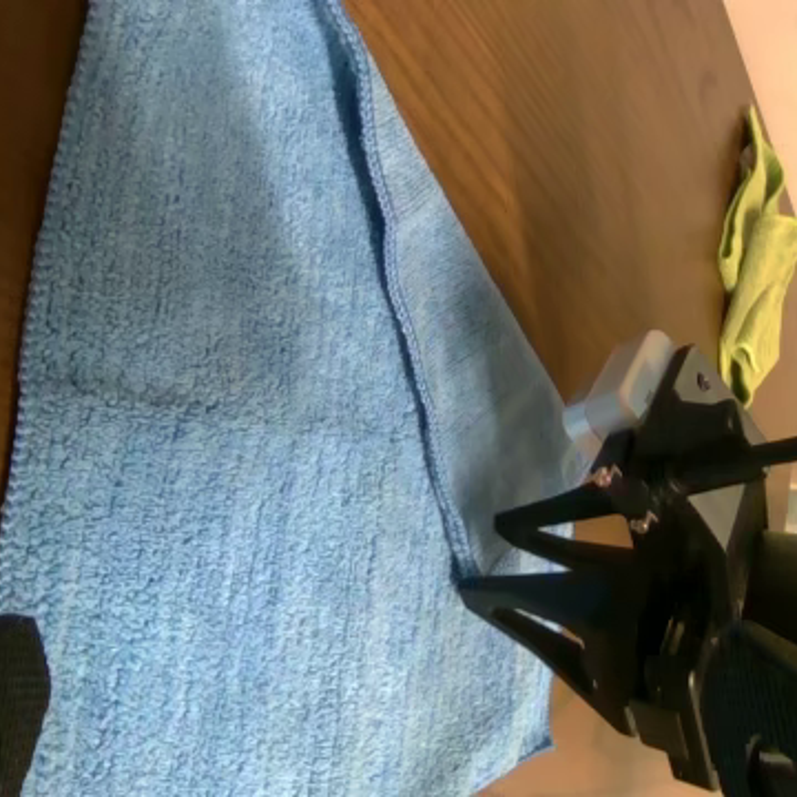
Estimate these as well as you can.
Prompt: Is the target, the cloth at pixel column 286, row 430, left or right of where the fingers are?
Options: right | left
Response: left

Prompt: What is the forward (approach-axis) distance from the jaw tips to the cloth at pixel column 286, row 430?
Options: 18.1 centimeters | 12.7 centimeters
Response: 12.7 centimeters

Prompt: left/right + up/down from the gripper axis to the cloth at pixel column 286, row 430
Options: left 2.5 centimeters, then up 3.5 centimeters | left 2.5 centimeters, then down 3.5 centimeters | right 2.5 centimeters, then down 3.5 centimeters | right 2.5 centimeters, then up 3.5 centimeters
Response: left 2.5 centimeters, then down 3.5 centimeters

